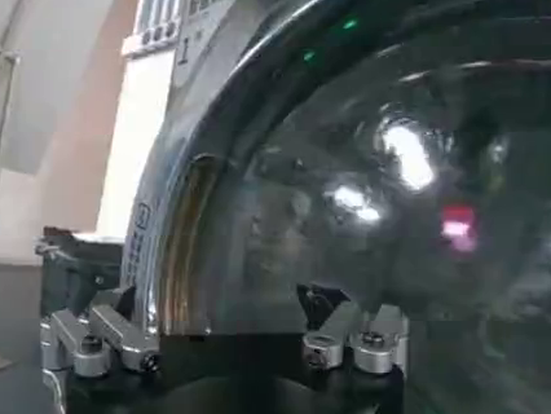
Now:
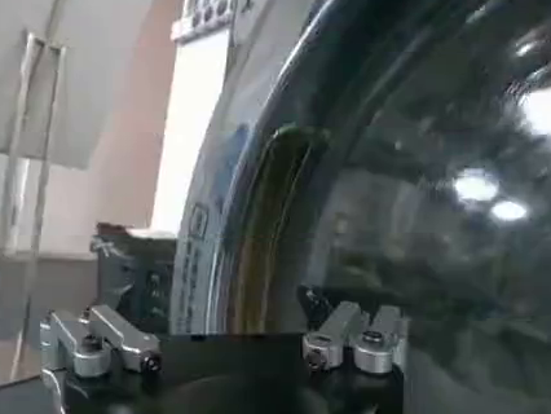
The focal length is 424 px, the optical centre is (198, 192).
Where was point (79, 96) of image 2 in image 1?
[31, 104]
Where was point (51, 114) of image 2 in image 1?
[3, 120]
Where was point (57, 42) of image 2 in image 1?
[12, 51]
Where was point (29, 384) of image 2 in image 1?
out of view
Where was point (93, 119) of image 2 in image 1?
[44, 127]
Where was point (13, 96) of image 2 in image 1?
out of view
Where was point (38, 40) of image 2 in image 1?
out of view
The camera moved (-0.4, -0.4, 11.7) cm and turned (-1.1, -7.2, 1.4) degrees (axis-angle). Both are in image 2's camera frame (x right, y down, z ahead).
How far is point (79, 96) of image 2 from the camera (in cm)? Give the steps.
Match in image 1: (31, 104)
Lens distortion: small
Without the rotation = (31, 104) rotated by (1.1, 7.2, -1.4) degrees = (87, 103)
Parallax in x = 87 - 79 = 8 px, too small to triangulate
Depth by eye ~ 144.9 cm
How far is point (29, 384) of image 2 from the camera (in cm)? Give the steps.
Match in image 1: out of view, so can't triangulate
Depth by eye ~ 121.4 cm
